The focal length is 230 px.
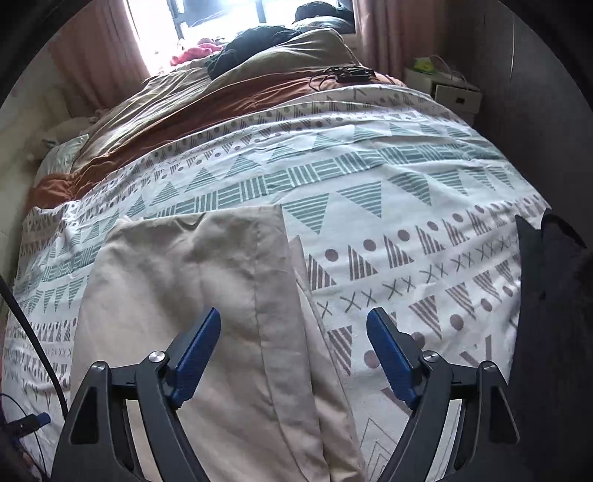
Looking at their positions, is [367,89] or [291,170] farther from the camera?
[367,89]

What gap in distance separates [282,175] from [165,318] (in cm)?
30.7

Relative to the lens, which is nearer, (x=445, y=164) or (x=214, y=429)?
(x=214, y=429)

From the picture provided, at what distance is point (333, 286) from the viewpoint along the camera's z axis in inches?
10.52

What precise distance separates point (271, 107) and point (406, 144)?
0.41 metres

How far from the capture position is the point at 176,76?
879mm

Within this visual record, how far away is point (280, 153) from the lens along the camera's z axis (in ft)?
1.53

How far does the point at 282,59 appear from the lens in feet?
2.30

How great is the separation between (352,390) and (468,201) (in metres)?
0.37

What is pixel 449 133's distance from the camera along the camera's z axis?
493 mm

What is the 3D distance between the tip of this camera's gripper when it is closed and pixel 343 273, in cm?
15.6

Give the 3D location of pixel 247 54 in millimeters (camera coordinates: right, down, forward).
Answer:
(-215, -871, 754)

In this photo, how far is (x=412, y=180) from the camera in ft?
1.23

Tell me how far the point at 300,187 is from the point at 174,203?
0.25 metres

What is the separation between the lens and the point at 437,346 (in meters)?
0.20

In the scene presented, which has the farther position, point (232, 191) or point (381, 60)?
point (381, 60)

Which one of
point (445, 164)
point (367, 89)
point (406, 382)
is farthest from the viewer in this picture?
point (367, 89)

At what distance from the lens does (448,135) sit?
48.4 centimetres

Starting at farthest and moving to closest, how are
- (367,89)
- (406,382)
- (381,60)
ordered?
(381,60)
(367,89)
(406,382)

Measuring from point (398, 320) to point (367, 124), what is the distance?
1.612 ft

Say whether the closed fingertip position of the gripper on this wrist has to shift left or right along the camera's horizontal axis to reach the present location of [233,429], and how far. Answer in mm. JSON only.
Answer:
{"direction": "left", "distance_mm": 57}

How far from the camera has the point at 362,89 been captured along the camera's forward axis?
1.942 ft

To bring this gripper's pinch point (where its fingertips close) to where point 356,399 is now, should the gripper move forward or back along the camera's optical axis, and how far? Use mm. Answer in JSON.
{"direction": "forward", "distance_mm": 61}

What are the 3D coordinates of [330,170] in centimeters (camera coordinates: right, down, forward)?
(6.3, -14.7, 41.0)

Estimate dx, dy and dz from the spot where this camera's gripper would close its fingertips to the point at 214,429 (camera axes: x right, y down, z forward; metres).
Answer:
(-0.075, 0.126, 0.029)

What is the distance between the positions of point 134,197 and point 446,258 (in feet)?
2.05

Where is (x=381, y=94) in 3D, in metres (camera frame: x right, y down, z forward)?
(0.269, -0.494, 0.588)
